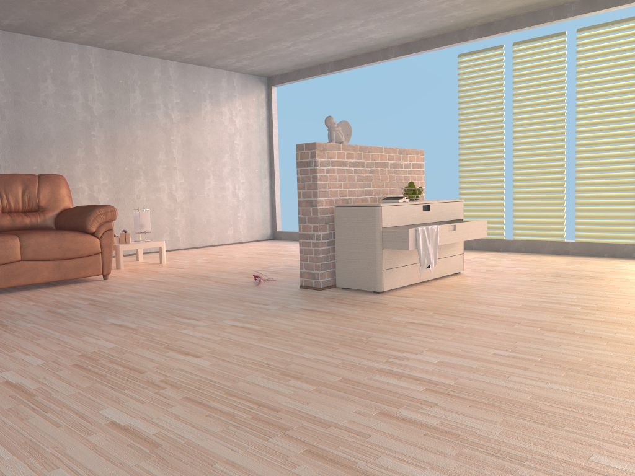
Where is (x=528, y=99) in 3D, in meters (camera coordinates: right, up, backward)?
(2.19, 1.44, -5.72)

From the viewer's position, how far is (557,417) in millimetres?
1657

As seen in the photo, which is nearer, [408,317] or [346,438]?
[346,438]

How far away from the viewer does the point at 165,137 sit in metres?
7.10

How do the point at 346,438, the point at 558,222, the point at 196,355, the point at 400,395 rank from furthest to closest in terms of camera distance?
the point at 558,222 > the point at 196,355 > the point at 400,395 > the point at 346,438

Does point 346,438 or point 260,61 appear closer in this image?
point 346,438

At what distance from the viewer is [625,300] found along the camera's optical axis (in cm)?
329

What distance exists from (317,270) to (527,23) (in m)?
3.66

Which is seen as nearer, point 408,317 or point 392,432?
point 392,432

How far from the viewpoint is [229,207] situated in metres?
7.90

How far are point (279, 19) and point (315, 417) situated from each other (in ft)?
15.7

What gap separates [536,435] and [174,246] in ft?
20.5

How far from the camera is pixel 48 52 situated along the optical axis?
6.01m

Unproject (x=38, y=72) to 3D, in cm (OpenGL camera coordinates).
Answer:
(-302, 179, -595)

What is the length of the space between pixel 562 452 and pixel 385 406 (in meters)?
0.54

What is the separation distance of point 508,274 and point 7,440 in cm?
372

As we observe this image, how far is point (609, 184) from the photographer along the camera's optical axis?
5253 millimetres

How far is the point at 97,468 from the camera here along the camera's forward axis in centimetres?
143

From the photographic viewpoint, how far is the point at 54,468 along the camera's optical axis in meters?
1.43

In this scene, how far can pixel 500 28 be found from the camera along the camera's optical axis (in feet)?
19.1

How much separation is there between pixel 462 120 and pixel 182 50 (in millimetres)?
3428

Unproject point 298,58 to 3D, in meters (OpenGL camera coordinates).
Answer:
(-0.25, 2.36, -7.22)

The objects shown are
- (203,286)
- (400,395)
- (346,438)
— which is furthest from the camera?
(203,286)
